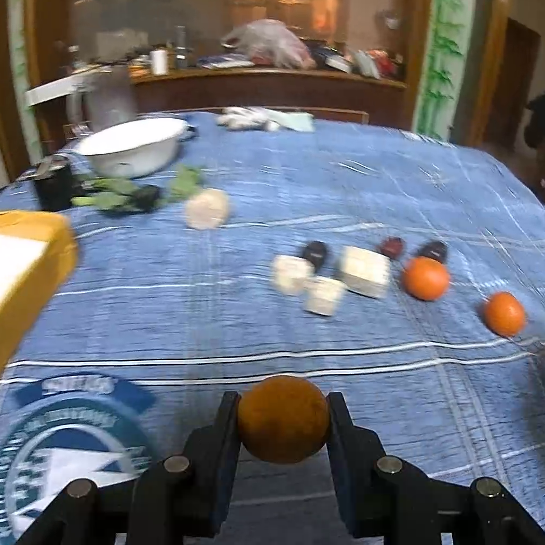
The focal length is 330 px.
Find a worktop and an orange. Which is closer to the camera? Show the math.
Worktop: at (394, 346), depth: about 21.2 cm
Orange: at (283, 420), depth: about 9.8 cm
Depths: 9.8 < 21.2
Closer: orange
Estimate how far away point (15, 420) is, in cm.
15.2
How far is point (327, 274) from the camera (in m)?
0.256
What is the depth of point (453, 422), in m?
0.173
